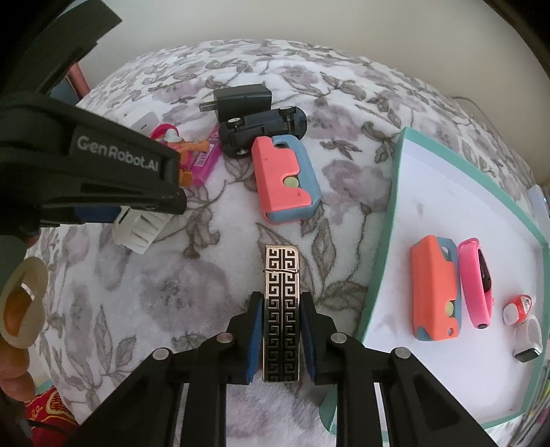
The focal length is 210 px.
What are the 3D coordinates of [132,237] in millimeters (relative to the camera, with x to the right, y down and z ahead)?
(-98, -3, 117)

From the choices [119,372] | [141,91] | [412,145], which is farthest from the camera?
[141,91]

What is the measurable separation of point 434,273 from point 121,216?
20.7 cm

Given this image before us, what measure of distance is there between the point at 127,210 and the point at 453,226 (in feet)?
0.83

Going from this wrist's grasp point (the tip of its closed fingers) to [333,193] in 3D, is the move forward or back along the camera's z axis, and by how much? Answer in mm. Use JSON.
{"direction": "forward", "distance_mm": 21}

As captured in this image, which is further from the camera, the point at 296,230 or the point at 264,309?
the point at 296,230

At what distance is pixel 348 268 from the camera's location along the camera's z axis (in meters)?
0.13

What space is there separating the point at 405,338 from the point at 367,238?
74mm

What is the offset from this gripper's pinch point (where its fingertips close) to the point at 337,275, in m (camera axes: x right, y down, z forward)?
(0.036, -0.016, 0.000)

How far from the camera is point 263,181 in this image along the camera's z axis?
133mm

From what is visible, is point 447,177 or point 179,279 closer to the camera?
point 179,279

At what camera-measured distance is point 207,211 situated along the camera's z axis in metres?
0.15

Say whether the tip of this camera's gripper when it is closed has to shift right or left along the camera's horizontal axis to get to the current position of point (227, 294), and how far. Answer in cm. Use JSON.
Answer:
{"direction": "left", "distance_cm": 3.3}

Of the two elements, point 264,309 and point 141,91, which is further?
point 141,91

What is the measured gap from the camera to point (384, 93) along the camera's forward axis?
8.13 inches

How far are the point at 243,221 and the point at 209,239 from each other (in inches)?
1.05

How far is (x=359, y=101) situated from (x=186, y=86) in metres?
0.22

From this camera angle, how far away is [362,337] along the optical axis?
89 millimetres

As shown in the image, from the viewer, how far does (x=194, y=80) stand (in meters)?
0.21

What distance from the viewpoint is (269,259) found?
0.375 feet

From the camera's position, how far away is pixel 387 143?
0.17 m

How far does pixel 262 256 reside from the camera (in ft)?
0.44

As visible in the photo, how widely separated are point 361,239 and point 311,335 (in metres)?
0.08

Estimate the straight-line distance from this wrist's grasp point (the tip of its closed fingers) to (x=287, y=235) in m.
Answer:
0.04

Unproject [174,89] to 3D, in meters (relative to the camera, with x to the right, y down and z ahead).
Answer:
(-0.141, -0.208, 0.205)

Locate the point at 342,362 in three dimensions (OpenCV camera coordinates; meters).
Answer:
(0.023, 0.044, 0.066)

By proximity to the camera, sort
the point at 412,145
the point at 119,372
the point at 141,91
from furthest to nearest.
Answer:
the point at 141,91 > the point at 412,145 > the point at 119,372
